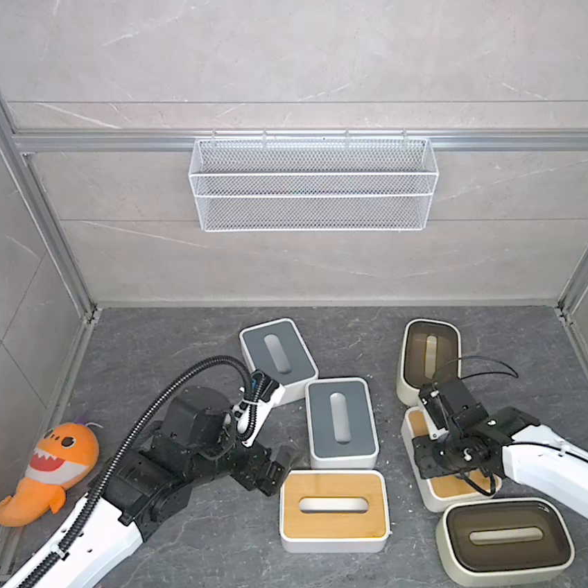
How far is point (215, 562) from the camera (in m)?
0.851
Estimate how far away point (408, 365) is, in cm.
102.9
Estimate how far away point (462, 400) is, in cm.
69.2
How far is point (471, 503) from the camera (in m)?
0.854
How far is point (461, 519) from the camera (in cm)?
82.3
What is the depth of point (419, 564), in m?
0.850
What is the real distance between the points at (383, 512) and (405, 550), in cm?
8.6
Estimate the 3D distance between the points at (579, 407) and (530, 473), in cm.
57.0
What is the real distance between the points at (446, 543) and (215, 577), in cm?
37.9
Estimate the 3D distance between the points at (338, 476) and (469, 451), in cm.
31.5
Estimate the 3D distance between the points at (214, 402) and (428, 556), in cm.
51.5
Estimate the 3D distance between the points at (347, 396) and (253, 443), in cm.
39.1
